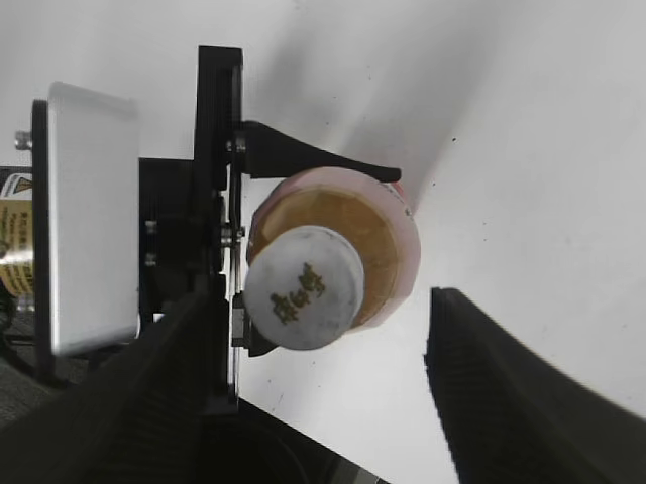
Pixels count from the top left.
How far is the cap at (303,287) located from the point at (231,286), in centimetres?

8.8cm

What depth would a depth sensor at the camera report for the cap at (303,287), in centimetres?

10.0cm

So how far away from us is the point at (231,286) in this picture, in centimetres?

18.2cm

